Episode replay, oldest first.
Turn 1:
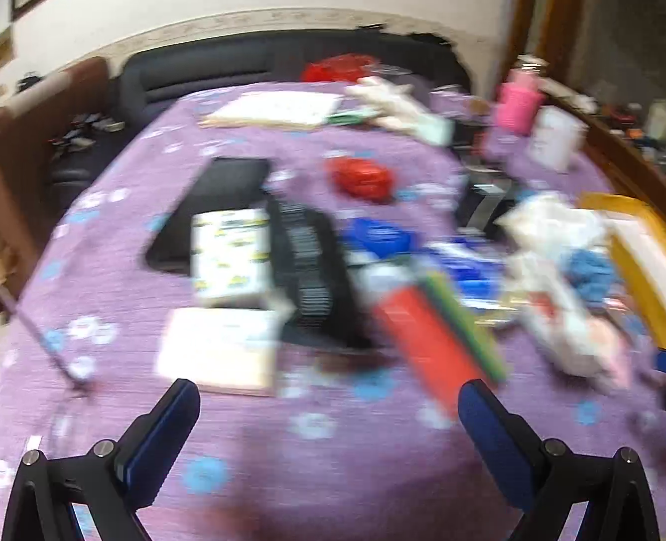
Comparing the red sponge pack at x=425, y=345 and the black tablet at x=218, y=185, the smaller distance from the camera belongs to the red sponge pack.
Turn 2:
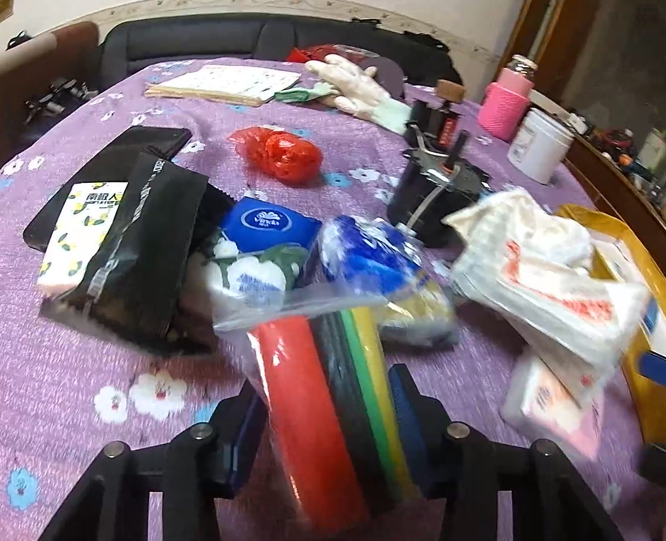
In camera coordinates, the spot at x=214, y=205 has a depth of 0.15 metres.
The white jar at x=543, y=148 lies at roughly 0.36 metres from the camera.
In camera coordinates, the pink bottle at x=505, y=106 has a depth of 0.45 metres.
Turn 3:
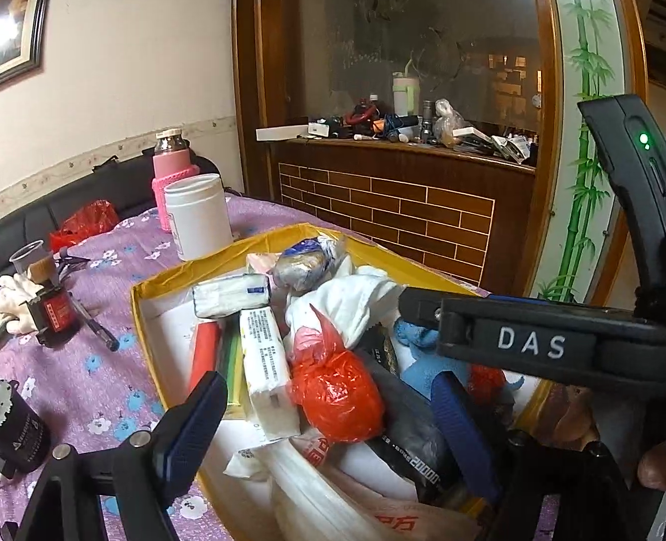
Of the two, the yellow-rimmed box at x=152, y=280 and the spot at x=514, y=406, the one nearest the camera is the spot at x=514, y=406.
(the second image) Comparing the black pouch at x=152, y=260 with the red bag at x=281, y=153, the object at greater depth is the red bag.
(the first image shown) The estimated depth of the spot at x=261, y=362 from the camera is 0.15 metres.
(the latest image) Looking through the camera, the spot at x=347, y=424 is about 0.12 metres away.
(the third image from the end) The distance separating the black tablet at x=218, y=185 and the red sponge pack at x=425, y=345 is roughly 0.24 metres.
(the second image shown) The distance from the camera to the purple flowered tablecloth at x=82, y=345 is 0.11 metres.
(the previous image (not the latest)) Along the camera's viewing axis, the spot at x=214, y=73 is 0.42 metres out.
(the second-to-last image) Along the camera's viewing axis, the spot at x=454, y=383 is 0.14 metres out.
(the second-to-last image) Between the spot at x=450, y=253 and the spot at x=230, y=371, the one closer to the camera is the spot at x=230, y=371.
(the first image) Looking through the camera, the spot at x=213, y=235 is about 0.20 metres away.
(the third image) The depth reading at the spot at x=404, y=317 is 0.15 metres.
